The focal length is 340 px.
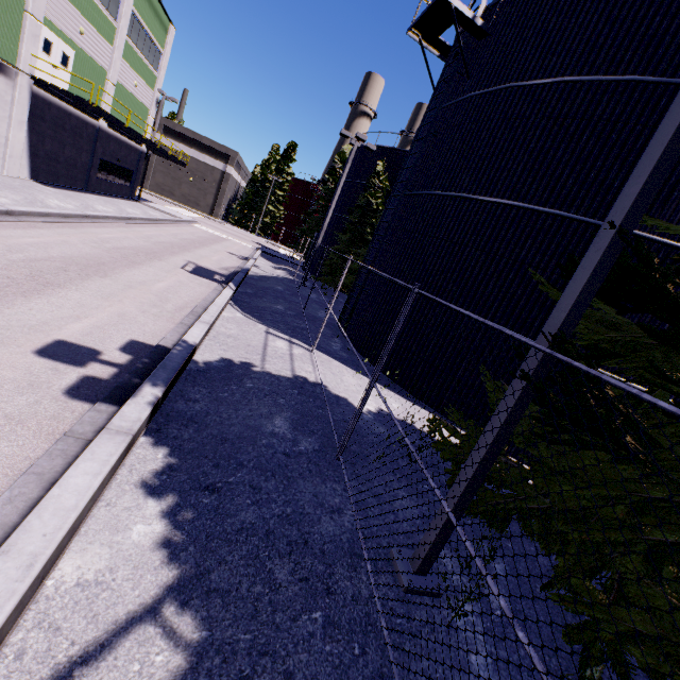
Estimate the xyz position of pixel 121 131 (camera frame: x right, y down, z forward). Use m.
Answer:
(-17.29, -16.53, 26.92)

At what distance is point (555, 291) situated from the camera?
415 centimetres

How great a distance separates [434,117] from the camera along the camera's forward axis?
11.6m

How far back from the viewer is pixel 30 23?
1612cm

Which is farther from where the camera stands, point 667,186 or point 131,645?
point 667,186

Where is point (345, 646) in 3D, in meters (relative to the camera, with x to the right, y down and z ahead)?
(0.05, 2.76, 3.06)

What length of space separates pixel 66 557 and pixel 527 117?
40.9 feet

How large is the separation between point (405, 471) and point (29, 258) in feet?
35.1

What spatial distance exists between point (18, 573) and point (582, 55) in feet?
43.7

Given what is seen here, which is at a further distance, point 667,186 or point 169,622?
point 667,186

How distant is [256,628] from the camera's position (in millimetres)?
3055

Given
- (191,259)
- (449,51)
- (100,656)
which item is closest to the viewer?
(100,656)

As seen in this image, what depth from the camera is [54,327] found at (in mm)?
6285

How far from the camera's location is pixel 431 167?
11.7m

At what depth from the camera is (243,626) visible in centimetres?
307

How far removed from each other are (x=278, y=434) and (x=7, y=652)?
367 cm

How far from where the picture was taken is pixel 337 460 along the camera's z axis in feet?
18.7

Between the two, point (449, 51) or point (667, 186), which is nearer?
point (667, 186)

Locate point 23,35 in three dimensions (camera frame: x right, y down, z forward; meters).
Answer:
(-14.98, -14.42, 16.11)

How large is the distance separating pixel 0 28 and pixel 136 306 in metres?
17.4

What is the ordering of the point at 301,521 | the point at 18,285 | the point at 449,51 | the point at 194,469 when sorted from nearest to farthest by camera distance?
the point at 301,521, the point at 194,469, the point at 18,285, the point at 449,51

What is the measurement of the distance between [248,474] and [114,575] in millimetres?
1810

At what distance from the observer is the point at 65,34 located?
1864 centimetres
